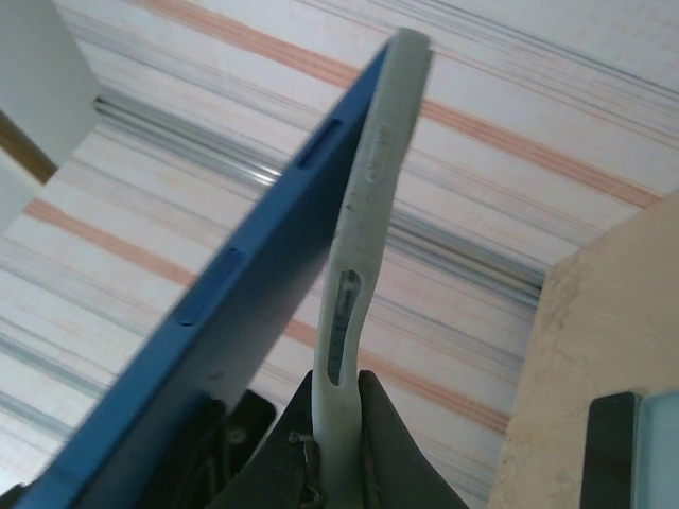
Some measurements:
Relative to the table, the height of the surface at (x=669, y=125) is 6.7 centimeters.
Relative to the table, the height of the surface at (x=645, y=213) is 0.0 centimeters.
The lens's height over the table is 28.7 centimeters.
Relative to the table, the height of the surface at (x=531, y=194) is 11.9 centimeters.
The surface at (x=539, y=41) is 22.5 centimeters above the table.
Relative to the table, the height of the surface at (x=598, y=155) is 9.6 centimeters.
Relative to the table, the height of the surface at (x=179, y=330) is 31.8 centimeters.
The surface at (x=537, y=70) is 21.2 centimeters above the table.
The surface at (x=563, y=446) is 0.0 centimeters above the table.
